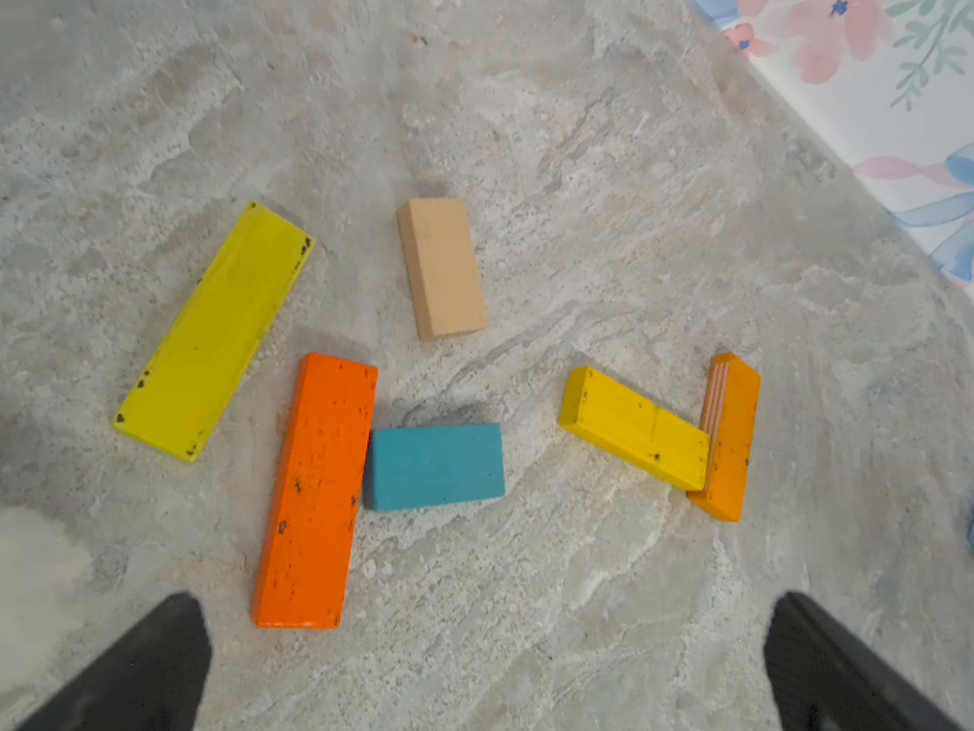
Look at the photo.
If you stood in front of the camera, facing it, which way, left or right, would you turn your head to look straight at the red-orange block located at 301,569?
right
After releasing the yellow block located at 178,397, which way in the camera image should the wrist move to get to the bare wood block located at 435,230, right or left?
right
The arm sets a ruler down so it separates the bare wood block located at 435,230 from the yellow block located at 178,397. Which side of the ruler is the yellow block located at 178,397 on in the image, right or left?
left
If you crop this photo from the bottom edge upward, is the red-orange block located at 301,569 the last of the two to be cut away, compared with the yellow block located at 178,397?
no
